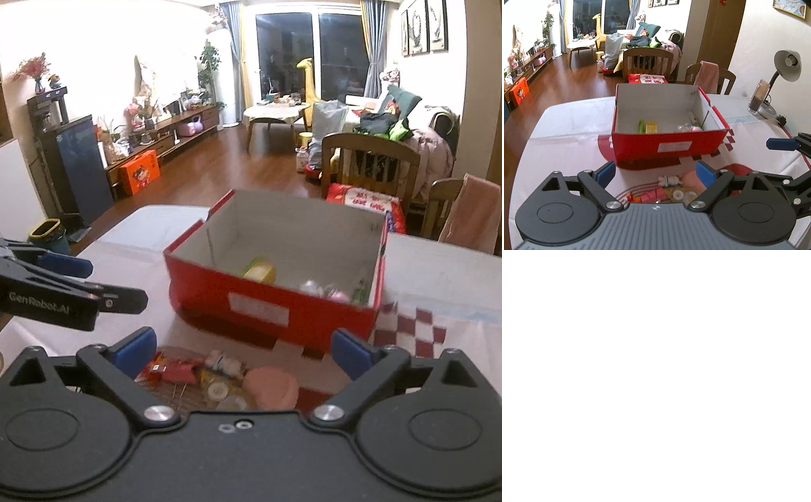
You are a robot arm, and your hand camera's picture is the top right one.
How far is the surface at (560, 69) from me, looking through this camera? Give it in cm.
253 cm

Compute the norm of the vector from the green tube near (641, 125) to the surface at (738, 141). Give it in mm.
344 mm

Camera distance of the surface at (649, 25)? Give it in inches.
106 in

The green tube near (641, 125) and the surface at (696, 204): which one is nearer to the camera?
the surface at (696, 204)

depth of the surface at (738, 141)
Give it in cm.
45 cm

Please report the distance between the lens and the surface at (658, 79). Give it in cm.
114 cm

